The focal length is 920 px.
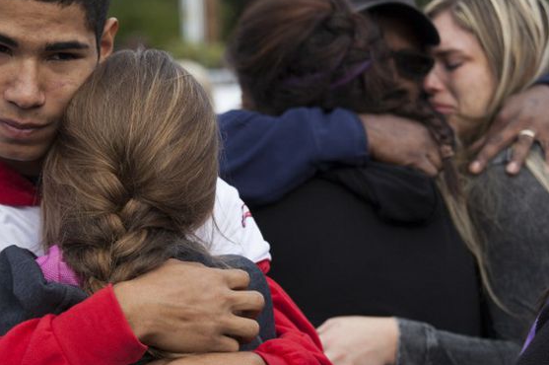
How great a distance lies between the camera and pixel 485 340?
105 inches

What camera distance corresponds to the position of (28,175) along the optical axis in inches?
83.1

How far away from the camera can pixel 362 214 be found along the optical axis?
2.52 m

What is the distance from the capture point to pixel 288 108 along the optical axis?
106 inches

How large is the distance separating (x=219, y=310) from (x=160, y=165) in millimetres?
300

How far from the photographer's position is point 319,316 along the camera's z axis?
2.55m

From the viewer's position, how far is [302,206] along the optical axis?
8.32 feet

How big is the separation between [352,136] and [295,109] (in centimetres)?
19

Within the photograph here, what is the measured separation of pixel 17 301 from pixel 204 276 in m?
0.35

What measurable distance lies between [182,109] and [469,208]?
4.08 ft

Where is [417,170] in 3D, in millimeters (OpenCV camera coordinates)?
(405, -35, 2606)

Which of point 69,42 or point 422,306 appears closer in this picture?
point 69,42

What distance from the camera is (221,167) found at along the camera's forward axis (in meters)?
2.49

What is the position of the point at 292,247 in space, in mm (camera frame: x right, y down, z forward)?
(48, 176, 2506)

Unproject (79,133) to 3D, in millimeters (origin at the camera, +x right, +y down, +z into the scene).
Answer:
(-387, -97, 1838)

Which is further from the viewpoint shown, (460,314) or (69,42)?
(460,314)

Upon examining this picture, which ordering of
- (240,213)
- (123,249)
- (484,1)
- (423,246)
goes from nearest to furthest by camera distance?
(123,249), (240,213), (423,246), (484,1)

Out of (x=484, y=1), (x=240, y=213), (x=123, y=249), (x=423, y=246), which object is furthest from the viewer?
(x=484, y=1)

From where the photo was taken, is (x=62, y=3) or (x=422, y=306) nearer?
(x=62, y=3)

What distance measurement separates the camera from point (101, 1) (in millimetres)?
2103

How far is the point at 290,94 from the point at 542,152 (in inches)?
32.0

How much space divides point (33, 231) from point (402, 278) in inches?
40.2

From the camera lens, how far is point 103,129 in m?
1.80
